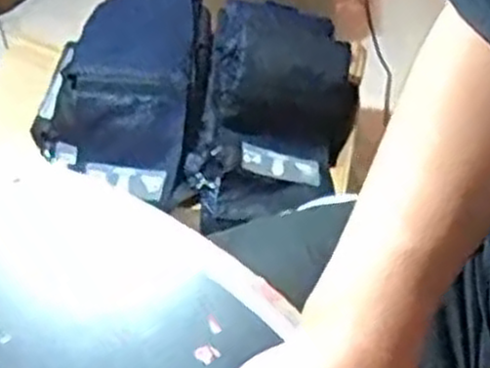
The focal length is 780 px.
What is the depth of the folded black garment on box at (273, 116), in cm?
95.7
